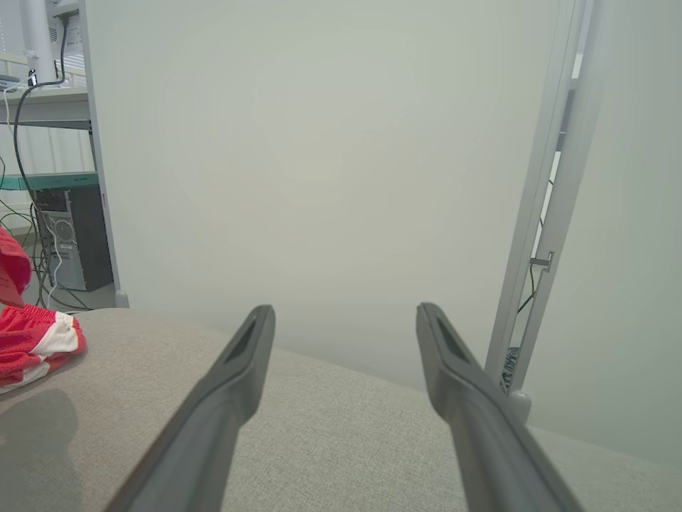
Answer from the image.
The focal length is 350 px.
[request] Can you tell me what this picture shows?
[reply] A two-fingered gripper is held over a grey surface facing pale partition panels, with red and white fabric at the left edge and a desk and dark computer tower behind.
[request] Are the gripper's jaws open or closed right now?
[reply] Open
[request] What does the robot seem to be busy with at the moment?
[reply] No clear task is visible
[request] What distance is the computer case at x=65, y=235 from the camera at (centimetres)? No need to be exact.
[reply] 121 cm
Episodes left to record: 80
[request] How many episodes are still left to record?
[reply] 80 episodes
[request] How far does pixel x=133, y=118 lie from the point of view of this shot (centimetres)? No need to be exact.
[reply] 81 cm
